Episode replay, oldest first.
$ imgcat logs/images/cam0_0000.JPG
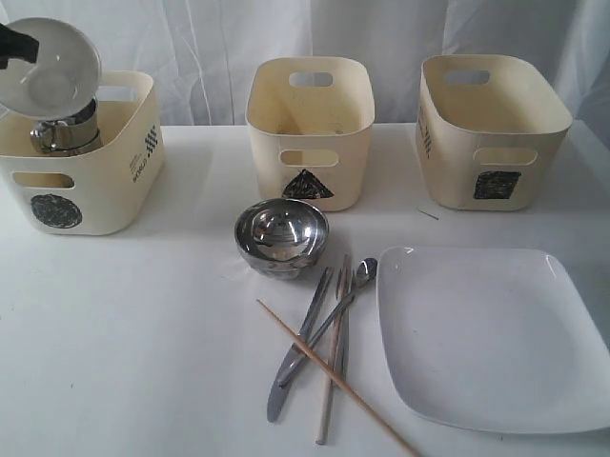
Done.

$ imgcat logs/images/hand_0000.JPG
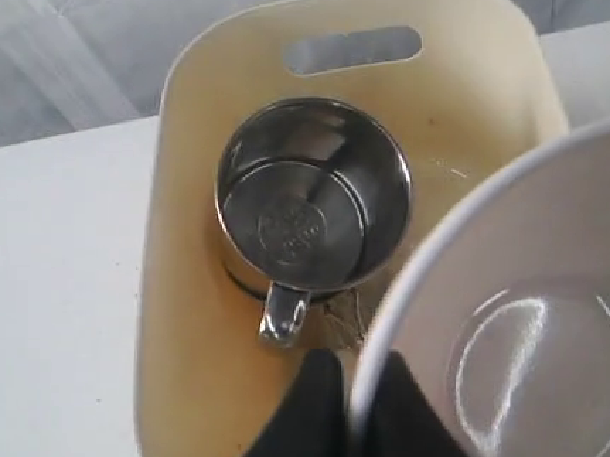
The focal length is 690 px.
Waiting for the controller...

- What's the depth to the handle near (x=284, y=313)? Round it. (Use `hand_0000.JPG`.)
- Close to 0.31 m.
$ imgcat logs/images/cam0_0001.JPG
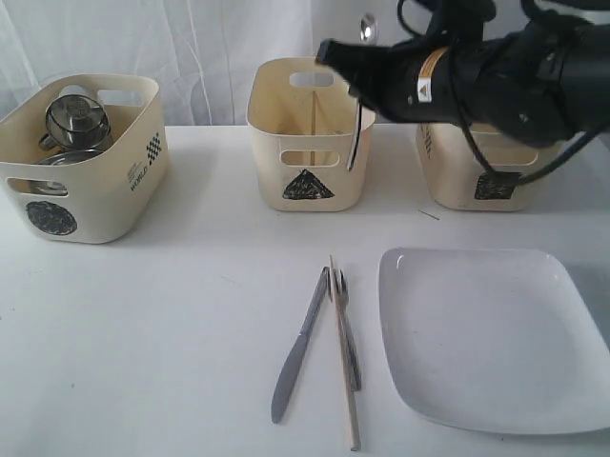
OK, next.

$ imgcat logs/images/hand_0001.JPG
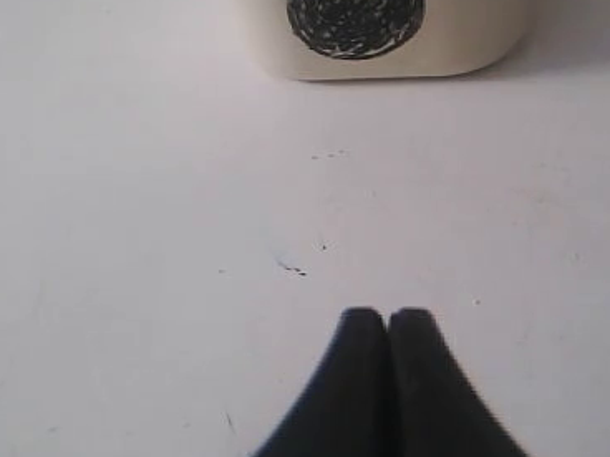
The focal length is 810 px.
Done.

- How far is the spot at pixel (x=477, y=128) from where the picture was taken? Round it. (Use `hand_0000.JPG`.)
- The spot at pixel (x=477, y=128) sits about 0.41 m away.
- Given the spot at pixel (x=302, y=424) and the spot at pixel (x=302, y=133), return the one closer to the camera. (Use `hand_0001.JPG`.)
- The spot at pixel (x=302, y=424) is nearer.
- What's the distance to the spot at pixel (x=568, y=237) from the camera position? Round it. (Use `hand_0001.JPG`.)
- Close to 0.32 m.
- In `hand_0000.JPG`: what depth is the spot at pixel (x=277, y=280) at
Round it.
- Close to 0.32 m.
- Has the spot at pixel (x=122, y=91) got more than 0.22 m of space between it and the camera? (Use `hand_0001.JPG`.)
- Yes.
